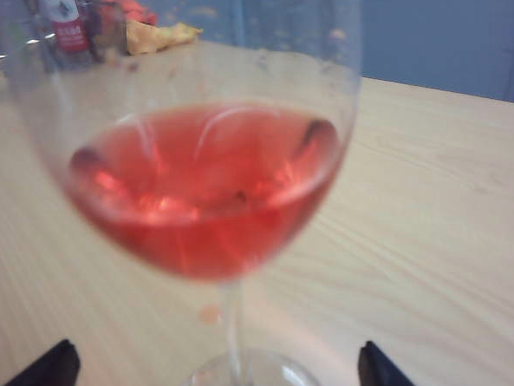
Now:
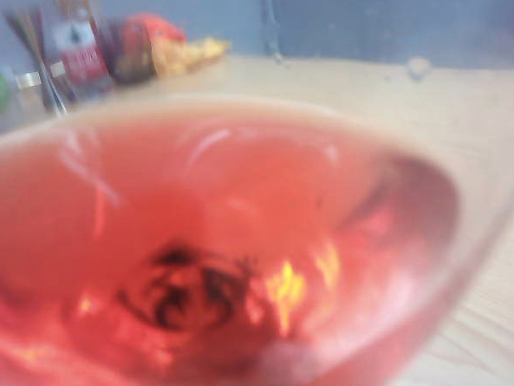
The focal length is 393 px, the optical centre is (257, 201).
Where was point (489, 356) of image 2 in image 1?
[391, 274]
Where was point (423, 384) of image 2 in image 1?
[344, 289]
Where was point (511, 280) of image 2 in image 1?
[415, 228]
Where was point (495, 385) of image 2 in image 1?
[393, 290]
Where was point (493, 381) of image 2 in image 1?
[392, 288]
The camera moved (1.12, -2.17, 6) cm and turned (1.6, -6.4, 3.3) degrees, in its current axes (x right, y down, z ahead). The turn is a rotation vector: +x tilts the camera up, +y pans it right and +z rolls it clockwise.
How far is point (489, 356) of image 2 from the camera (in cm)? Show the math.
Same point in image 1: (391, 274)
Lens distortion: small
Corrected for the turn = (391, 274) rotated by (-1.6, 6.4, -3.3) degrees = (448, 280)
Shift in y = 280 - 356 = -76 px
Pixels from centre = 280 - 201 = 79 px
Depth = (focal length · move down - pixels from centre · move ahead) / shift = (393 · (-2.17) - 79 · 6) / (-76) = (-852.81 - 474) / (-76) = -1326.81 / (-76) = 17.5 cm
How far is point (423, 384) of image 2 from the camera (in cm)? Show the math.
Same point in image 1: (344, 289)
Lens distortion: small
Corrected for the turn = (344, 289) rotated by (-1.6, 6.4, -3.3) degrees = (398, 297)
Shift in y = 297 - 384 = -87 px
Pixels from centre = 297 - 201 = 96 px
Depth = (focal length · move down - pixels from centre · move ahead) / shift = (393 · (-2.17) - 96 · 6) / (-87) = (-852.81 - 576) / (-87) = -1428.81 / (-87) = 16.4 cm
